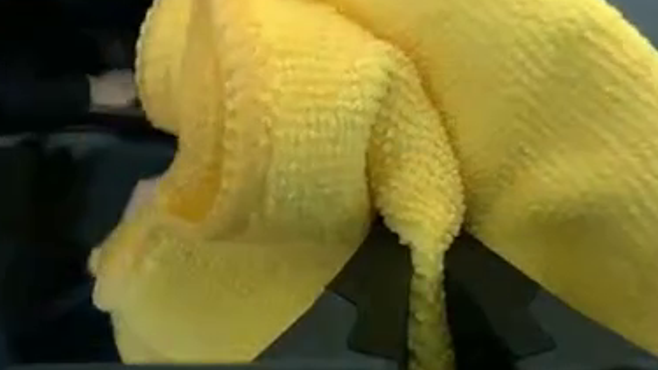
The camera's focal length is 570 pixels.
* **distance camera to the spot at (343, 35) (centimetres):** 9
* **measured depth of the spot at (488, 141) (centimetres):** 9
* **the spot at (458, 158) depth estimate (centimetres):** 9
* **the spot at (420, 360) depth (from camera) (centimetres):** 8
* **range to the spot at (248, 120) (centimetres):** 9
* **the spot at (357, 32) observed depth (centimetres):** 9
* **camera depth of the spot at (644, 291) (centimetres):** 8
